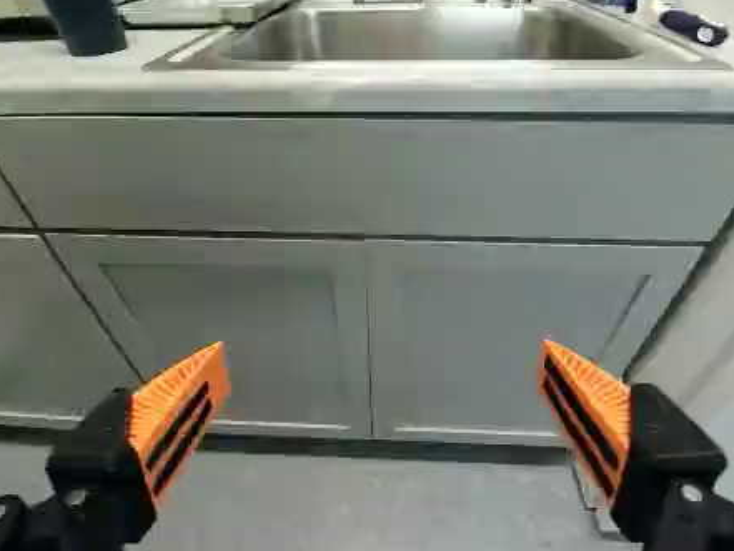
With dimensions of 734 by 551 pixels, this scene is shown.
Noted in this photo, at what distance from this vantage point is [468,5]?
28.39 inches

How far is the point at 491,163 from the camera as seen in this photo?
43.8 centimetres

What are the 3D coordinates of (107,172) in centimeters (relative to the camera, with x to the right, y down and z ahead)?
(-31.7, -12.6, 48.7)

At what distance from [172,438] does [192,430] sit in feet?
0.052

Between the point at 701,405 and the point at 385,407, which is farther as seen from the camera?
the point at 385,407

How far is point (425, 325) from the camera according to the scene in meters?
0.626

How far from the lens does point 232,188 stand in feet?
1.616

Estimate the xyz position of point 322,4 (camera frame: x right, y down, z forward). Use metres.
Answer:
(-0.088, -0.535, 0.764)

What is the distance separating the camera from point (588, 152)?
41.9 centimetres

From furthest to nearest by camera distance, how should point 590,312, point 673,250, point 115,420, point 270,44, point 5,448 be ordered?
1. point 5,448
2. point 270,44
3. point 590,312
4. point 673,250
5. point 115,420

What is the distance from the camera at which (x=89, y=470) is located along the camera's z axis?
10.6 cm

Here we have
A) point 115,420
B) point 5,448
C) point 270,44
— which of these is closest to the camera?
point 115,420

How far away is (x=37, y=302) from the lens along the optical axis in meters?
0.623

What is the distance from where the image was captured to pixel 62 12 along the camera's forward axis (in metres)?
0.450

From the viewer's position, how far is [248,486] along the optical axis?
32.65 inches

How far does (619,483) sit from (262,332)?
1.939ft

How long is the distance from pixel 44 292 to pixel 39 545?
0.647 metres

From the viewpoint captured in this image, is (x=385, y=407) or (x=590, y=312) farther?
(x=385, y=407)

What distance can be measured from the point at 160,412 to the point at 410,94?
1.200 ft

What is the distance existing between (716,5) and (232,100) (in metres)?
0.660

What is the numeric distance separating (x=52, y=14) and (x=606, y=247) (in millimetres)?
731

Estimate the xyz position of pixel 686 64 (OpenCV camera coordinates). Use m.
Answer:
(0.333, -0.221, 0.390)

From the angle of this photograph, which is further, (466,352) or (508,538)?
(508,538)
